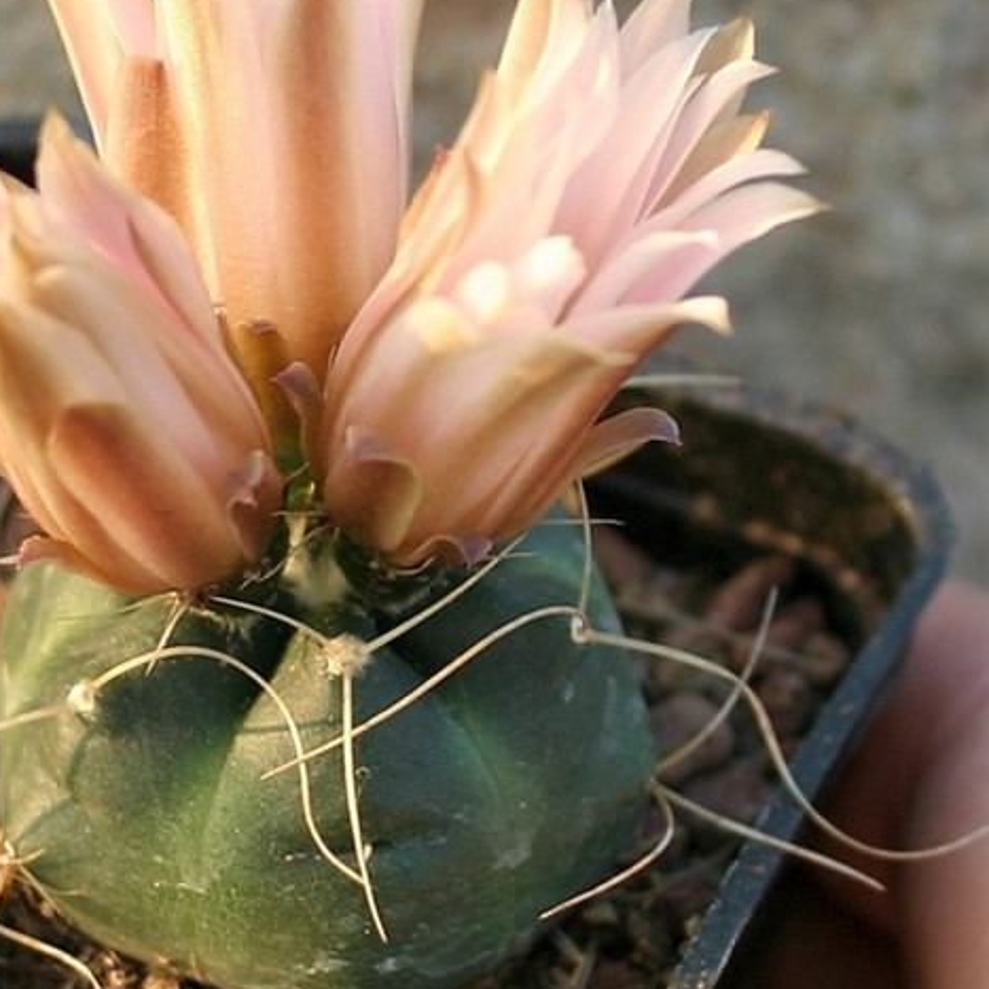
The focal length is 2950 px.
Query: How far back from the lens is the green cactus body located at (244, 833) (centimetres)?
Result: 15
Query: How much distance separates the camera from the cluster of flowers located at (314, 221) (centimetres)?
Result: 14
